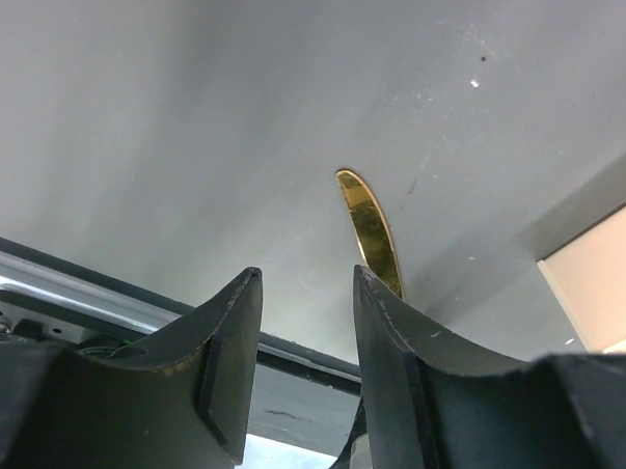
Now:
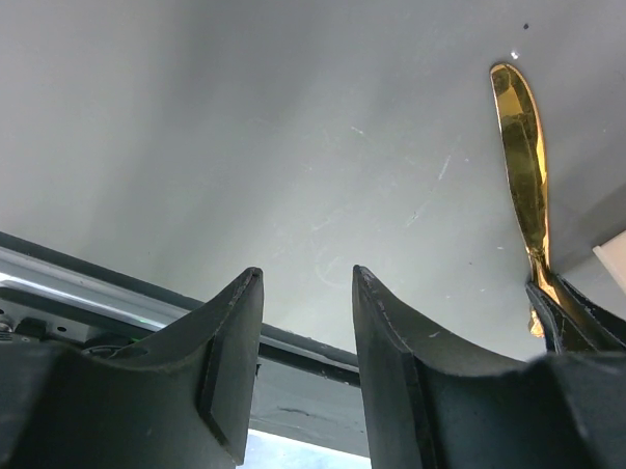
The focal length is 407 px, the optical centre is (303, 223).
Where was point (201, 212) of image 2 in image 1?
[191, 221]
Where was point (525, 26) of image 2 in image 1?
[483, 58]
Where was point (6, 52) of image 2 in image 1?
[13, 75]
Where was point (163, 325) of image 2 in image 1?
[156, 328]
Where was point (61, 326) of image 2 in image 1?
[57, 328]
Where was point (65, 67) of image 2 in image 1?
[66, 89]
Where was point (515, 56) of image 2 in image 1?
[475, 84]
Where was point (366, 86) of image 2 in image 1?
[342, 109]
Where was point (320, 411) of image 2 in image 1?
[305, 414]
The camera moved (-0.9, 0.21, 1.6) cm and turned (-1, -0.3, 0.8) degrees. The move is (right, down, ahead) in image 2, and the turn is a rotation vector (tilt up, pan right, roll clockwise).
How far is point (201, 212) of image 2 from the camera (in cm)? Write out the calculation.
Same point in image 1: (191, 221)
Lens distortion: small
With the camera's turn undone = (191, 221) rotated by (1, 0.3, -0.8) degrees = (193, 215)
Parallax in x = 193 - 201 = -8 px, too small to triangulate
Depth by eye ≈ 23.0 cm
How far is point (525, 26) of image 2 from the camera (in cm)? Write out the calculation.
Same point in image 1: (483, 58)
Lens distortion: small
With the camera's turn undone = (483, 58) rotated by (1, 0.3, -0.8) degrees = (484, 47)
Parallax in x = 484 - 525 = -41 px
Pixels from centre = 484 - 303 = 181 px
Depth = (focal length · move right - pixels from centre · move ahead) / parallax = (407 · (-0.9) - 181 · 1.6) / (-41) = (-366.3 - 289.6) / (-41) = -655.9 / (-41) = 16.0 cm
